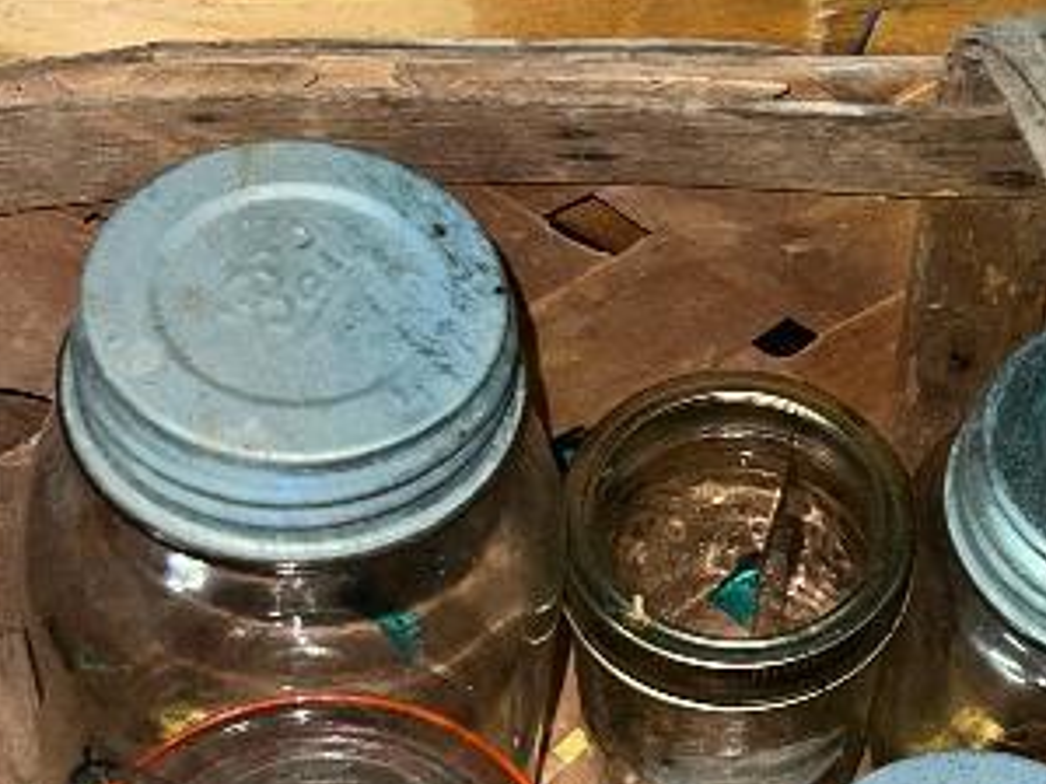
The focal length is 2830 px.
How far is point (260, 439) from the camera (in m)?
0.638
